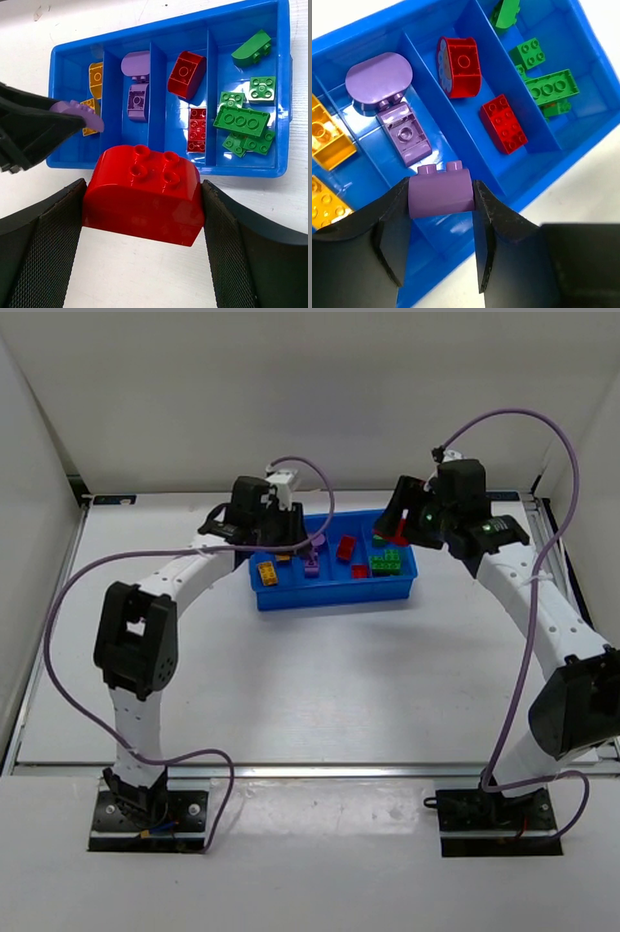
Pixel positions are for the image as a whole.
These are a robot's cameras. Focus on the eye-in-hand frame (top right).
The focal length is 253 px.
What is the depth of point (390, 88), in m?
0.235
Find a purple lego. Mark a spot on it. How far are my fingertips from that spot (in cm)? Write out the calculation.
Where the fingertips would meet: at (443, 185), depth ≈ 14.9 cm
Purple lego: at (441, 196), depth ≈ 12.6 cm
Ahead = object depth − fingertip depth = 12.6 − 14.9 = -2.3 cm
Right of the fingertips ≈ 0.0 cm
Down from the fingertips ≈ 0.3 cm
Straight-line distance = √(ahead² + right² + down²) = √((-2.3)² + 0.0² + 0.3²) = 2.3 cm
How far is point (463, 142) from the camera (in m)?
0.255
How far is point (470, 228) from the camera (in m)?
0.222
